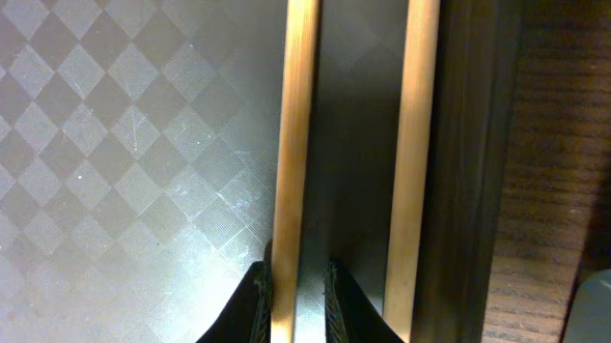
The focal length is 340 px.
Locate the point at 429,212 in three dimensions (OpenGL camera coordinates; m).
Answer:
(0.033, -0.011, -0.089)

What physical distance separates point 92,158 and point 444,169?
104 mm

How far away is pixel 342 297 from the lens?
77mm

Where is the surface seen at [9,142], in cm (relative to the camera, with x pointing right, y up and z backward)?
(-9.7, 0.9, -10.7)

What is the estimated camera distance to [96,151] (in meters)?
0.103

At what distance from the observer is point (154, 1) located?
9.2cm

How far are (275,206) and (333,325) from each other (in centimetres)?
3.4

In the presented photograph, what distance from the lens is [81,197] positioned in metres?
0.107

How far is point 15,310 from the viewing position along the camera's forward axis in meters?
0.118

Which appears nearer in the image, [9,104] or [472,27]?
[472,27]

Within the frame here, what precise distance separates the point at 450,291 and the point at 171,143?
0.088 m

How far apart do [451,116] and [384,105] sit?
0.017 meters

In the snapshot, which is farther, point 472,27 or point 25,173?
point 25,173

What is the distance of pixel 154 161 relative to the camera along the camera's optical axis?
100mm

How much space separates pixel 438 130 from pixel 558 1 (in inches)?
1.59

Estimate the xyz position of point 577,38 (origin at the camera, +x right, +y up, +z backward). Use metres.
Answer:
(0.065, 0.032, -0.080)

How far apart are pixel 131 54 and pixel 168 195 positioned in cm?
4.3

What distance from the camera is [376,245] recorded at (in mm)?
93

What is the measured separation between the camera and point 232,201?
0.099 metres

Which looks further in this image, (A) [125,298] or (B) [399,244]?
(A) [125,298]

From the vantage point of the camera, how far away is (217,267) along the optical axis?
10.3 centimetres
